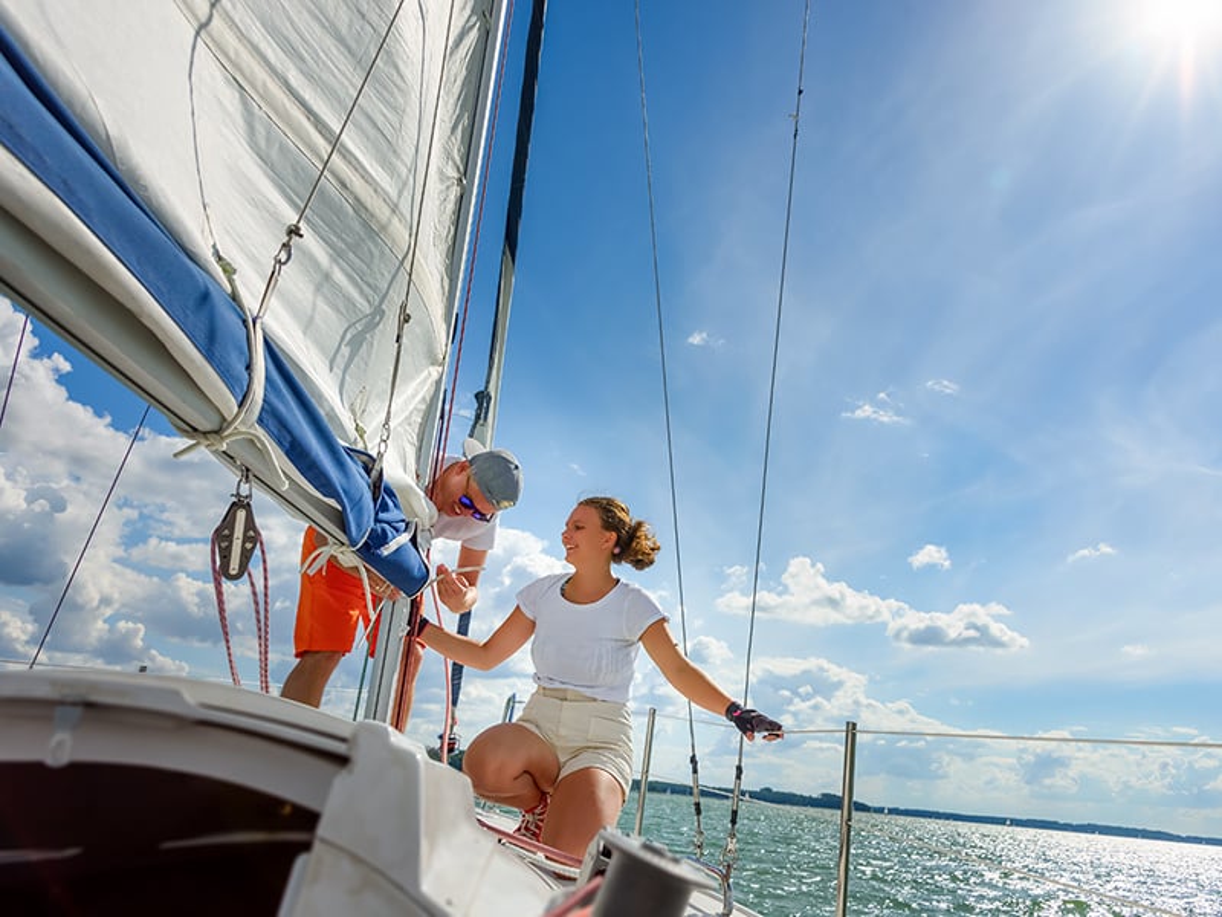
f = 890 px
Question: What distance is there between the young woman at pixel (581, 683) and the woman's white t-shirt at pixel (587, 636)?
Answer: ~14.3 centimetres

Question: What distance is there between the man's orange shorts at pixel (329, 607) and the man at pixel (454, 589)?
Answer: ~41.8 centimetres

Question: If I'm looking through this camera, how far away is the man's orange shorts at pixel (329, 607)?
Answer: ~271.4 centimetres

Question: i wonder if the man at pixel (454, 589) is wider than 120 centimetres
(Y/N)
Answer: N

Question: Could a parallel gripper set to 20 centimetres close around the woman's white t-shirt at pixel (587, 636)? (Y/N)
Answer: N

